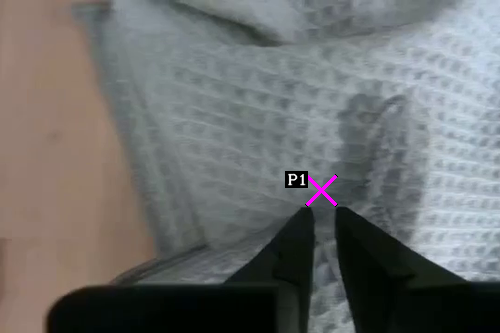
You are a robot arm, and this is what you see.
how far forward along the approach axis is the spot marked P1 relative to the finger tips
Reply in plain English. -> Estimated 1.4 cm.
